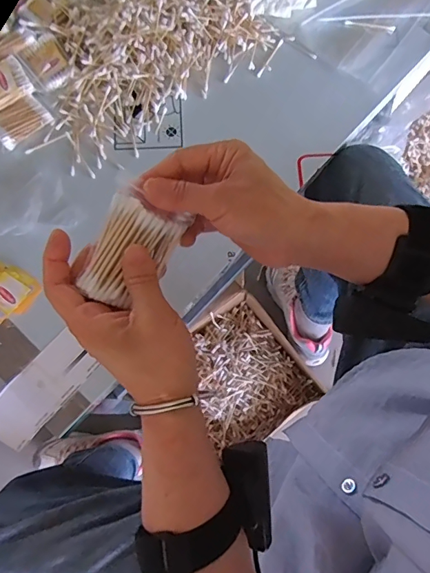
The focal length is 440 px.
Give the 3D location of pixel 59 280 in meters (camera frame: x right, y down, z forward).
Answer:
(-0.106, -0.004, 0.303)

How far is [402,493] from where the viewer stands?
0.247 m

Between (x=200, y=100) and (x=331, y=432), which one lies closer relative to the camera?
(x=331, y=432)

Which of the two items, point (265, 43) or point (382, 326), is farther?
point (265, 43)

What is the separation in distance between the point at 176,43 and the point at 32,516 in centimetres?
58.7

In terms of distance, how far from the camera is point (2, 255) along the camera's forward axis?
0.535m

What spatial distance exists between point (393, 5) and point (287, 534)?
2.342ft

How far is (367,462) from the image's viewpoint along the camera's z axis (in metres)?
0.363

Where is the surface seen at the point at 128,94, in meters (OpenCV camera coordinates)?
(-0.114, -0.255, 0.586)

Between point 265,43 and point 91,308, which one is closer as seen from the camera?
point 91,308

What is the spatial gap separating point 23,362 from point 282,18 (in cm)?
56.7

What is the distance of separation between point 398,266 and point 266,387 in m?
0.635

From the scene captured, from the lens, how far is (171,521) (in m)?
0.275

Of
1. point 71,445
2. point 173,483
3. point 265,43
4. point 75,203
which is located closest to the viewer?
point 173,483

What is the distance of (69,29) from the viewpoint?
0.590 meters

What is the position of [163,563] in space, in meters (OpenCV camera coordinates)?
(-0.031, 0.168, 0.268)

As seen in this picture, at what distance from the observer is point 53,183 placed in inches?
22.10

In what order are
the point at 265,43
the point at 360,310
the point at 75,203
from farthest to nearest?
1. the point at 265,43
2. the point at 75,203
3. the point at 360,310

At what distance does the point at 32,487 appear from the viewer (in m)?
0.504

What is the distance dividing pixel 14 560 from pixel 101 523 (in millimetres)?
90

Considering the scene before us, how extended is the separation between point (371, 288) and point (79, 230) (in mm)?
364

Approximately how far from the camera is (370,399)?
0.413m

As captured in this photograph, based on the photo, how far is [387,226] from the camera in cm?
30.3
